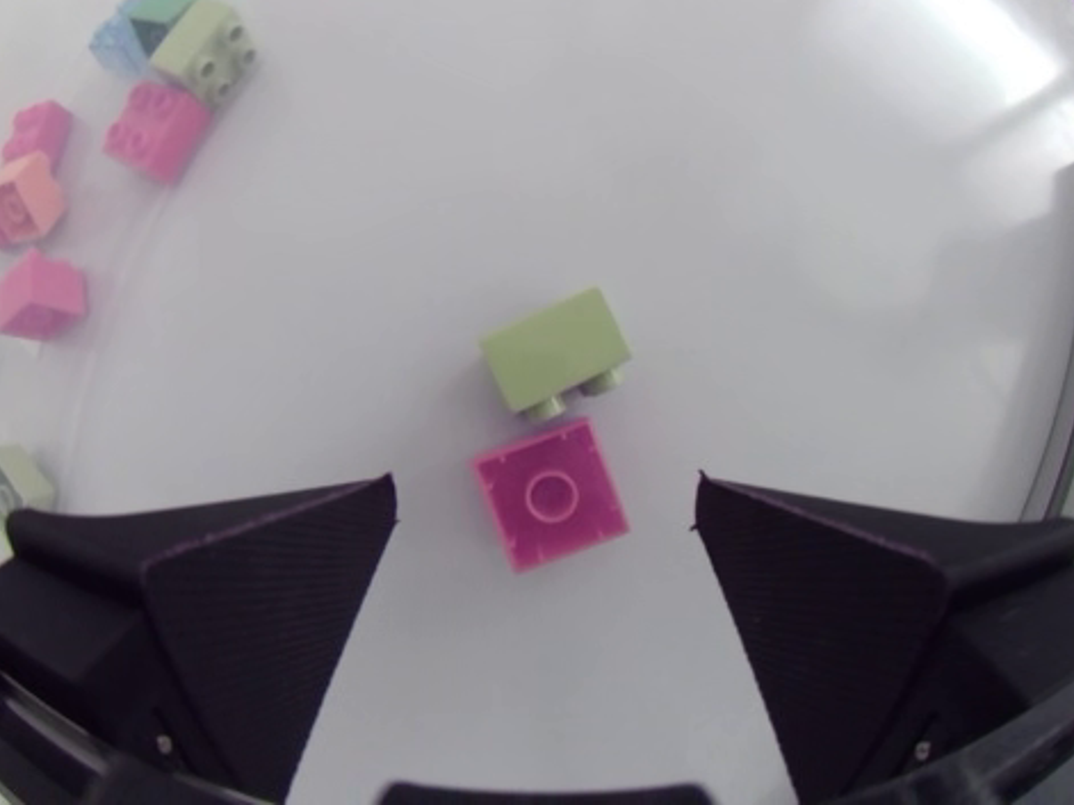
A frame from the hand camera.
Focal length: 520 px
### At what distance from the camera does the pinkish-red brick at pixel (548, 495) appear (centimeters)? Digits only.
12.8

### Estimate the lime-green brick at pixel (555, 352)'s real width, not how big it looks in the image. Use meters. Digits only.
0.020

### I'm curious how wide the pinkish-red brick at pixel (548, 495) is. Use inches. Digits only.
1.2

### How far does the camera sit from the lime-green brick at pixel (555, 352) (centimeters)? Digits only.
11.9

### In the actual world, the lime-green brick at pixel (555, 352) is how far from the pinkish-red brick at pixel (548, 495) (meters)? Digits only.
0.038

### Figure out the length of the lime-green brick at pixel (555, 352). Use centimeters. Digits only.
3.1

